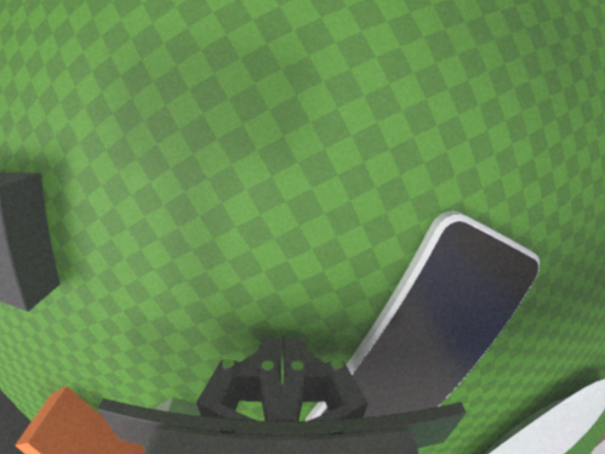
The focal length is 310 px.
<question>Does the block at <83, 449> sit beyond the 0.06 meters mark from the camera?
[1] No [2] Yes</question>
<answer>2</answer>
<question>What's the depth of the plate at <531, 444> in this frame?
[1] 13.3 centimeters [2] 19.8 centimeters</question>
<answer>2</answer>
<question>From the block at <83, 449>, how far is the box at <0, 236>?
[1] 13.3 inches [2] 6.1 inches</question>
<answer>2</answer>
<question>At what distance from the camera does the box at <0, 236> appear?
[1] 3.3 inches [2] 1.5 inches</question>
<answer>1</answer>
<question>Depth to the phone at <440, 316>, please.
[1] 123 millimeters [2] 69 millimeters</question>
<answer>1</answer>
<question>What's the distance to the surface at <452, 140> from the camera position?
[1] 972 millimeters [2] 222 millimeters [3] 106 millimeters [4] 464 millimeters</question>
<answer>3</answer>
